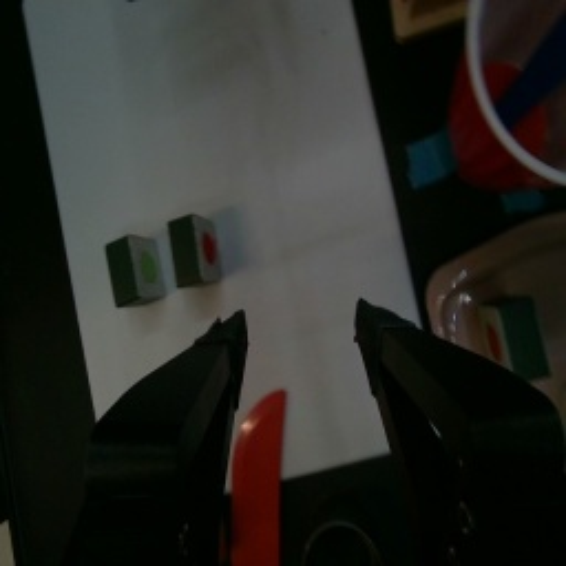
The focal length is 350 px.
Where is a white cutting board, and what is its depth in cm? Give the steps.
Location: (266, 111)
Edge pixels: (66, 255), (393, 198)
Size in the image = sqrt((393 - 66)**2 + (255 - 198)**2) = 332 px
True size ~ 27.1 cm
Distance = focal length * true size / size in the image = 350 * 27.1 / 332 = 28.6 cm
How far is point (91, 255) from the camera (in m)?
0.291
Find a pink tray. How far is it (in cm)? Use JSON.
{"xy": [454, 304], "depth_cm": 23.8}
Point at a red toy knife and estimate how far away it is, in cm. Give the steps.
Location: (257, 476)
Edge pixels: (234, 476), (280, 478)
Size in the image = sqrt((280 - 234)**2 + (478 - 476)**2) = 46 px
True size ~ 3.6 cm
Distance = focal length * true size / size in the image = 350 * 3.6 / 46 = 27.4 cm
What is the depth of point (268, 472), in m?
0.261
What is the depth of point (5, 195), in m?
0.308
